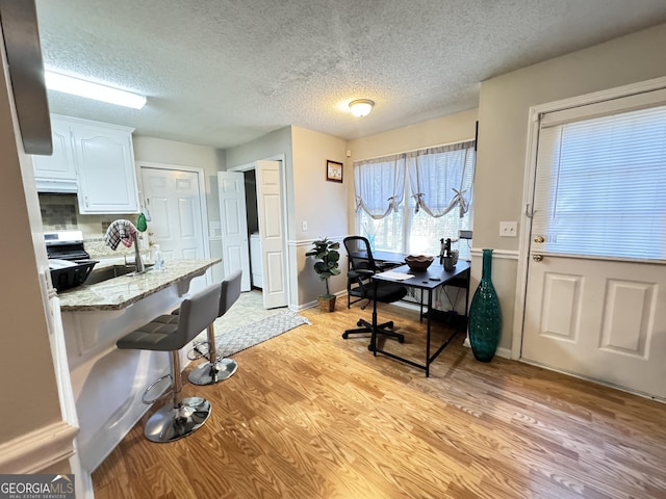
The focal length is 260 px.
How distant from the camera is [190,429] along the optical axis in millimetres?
1655

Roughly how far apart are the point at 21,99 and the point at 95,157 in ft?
10.8

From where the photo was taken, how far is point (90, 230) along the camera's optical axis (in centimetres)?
332

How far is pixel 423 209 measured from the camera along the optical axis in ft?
11.5

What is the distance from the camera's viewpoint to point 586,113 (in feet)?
6.30

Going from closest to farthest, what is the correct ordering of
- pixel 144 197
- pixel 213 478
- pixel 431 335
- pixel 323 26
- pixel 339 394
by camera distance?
pixel 213 478 < pixel 323 26 < pixel 339 394 < pixel 431 335 < pixel 144 197

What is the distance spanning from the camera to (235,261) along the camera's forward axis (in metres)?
4.52

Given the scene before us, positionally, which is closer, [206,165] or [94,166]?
[94,166]

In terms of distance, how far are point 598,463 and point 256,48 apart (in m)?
3.25

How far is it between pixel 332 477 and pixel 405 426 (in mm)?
557

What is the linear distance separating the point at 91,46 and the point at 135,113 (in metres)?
1.29

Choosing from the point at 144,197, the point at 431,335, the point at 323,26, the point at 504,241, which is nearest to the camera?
the point at 323,26

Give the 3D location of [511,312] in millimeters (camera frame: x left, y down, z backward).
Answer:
(-1602, 565, -2348)

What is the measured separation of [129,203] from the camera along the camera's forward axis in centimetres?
336

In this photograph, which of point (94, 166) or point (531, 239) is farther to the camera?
point (94, 166)

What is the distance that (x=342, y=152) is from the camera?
4.12 meters

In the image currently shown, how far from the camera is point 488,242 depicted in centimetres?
242

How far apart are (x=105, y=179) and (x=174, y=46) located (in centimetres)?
226

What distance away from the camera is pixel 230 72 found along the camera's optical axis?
6.95 ft

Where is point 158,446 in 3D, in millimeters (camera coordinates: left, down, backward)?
(1036, 1172, -1555)

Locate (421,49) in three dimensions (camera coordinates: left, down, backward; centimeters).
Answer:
(-64, -143, -187)

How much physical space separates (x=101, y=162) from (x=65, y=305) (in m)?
2.81

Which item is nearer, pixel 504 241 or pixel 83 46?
pixel 83 46
